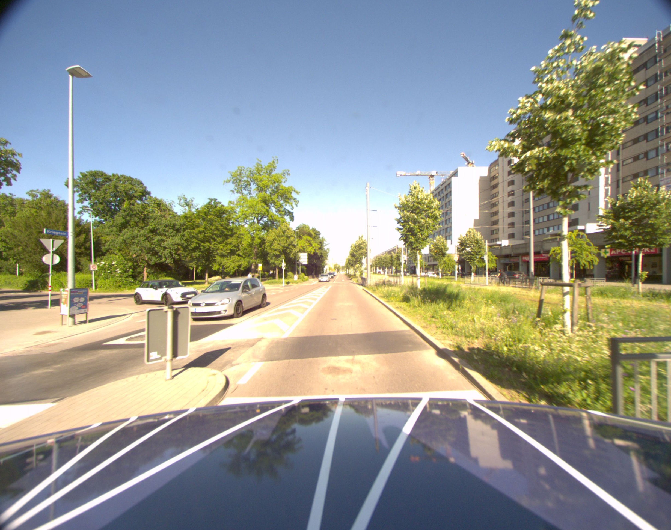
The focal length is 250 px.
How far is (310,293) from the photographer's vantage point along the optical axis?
63.9ft

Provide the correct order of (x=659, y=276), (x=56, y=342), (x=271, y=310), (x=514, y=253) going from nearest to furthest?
(x=56, y=342) < (x=271, y=310) < (x=659, y=276) < (x=514, y=253)

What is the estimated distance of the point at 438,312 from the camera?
801 centimetres

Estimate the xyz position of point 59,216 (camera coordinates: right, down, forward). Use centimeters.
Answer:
(-3706, -642, 3481)

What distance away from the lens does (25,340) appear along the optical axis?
7267 mm

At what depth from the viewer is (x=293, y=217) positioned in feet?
156

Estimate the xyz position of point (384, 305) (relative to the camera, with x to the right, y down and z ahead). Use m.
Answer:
(2.20, 1.79, 10.85)

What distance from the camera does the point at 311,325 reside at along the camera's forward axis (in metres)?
7.95

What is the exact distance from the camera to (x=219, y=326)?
838cm

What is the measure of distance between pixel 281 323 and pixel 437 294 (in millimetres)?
7112

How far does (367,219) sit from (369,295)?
9.73 metres

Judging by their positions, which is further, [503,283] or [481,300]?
[503,283]

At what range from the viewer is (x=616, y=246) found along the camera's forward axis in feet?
44.7

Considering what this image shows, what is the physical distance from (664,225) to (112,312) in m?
27.9

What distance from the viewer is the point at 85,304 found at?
8.92 meters

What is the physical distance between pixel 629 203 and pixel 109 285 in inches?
1660

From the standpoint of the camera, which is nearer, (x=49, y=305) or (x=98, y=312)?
(x=98, y=312)

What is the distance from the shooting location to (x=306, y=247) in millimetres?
51378

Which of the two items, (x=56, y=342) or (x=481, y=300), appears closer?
(x=56, y=342)

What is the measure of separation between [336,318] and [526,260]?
5282cm

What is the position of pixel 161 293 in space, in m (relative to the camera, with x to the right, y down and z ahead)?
(-9.54, 1.58, 13.89)

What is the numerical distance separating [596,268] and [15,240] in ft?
246

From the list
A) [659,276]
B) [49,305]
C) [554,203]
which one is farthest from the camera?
[659,276]
